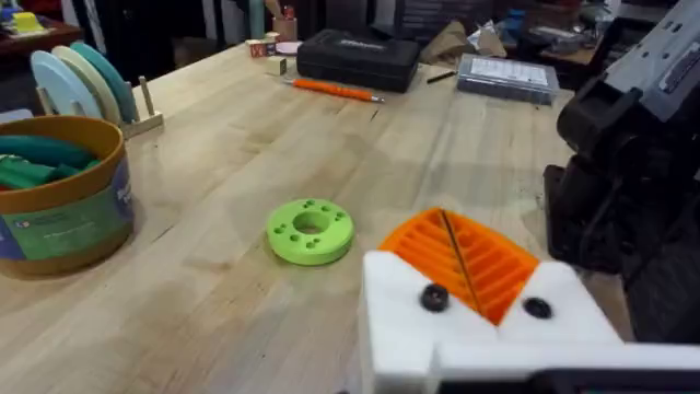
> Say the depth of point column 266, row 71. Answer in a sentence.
Along the camera's viewing axis, point column 266, row 71 is 83.5cm out.
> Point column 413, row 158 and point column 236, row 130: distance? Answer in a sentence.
Point column 236, row 130 lies at a distance from point column 413, row 158 of about 27.1cm.
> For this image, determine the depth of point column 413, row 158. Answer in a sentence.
The depth at point column 413, row 158 is 57.8cm.
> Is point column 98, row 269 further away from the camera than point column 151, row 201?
no
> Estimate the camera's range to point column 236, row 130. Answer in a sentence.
In this image, the depth of point column 236, row 130 is roughly 60.9cm.
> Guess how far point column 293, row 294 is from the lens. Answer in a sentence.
Point column 293, row 294 appears at a camera distance of 35.9cm.
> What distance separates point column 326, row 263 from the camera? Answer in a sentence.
The camera sees point column 326, row 263 at a depth of 39.3cm.
